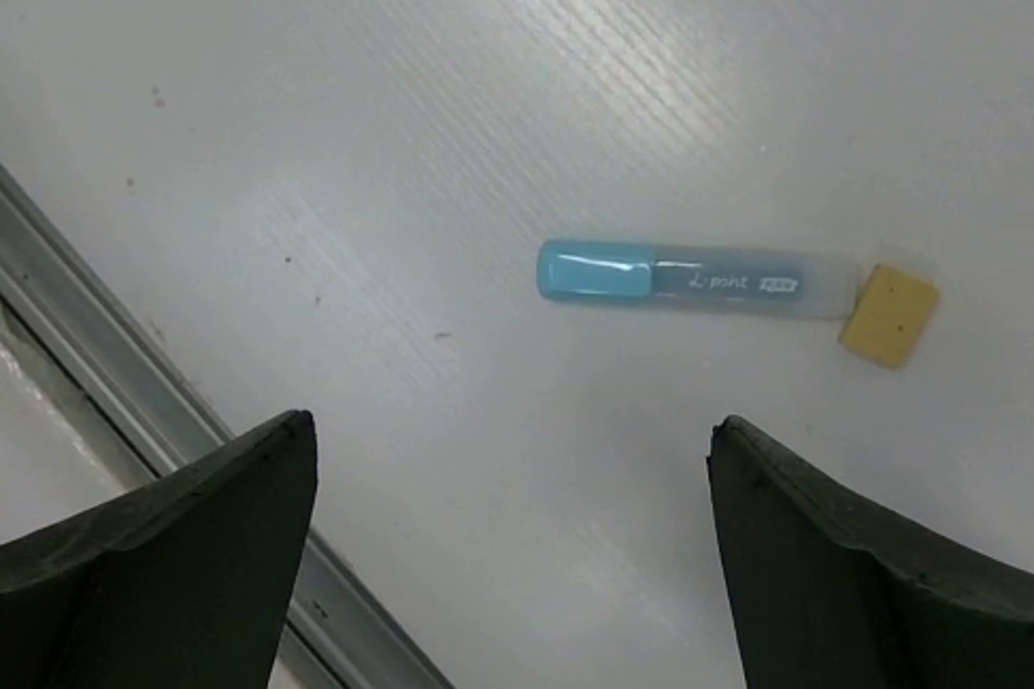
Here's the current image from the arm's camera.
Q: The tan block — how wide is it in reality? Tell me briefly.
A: 2.6 centimetres wide.
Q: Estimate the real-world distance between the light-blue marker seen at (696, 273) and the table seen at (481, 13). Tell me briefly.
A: My estimate is 13.1 centimetres.
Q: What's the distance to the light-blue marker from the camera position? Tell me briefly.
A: Approximately 30.9 centimetres.
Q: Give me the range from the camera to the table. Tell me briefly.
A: The depth is 32.5 centimetres.
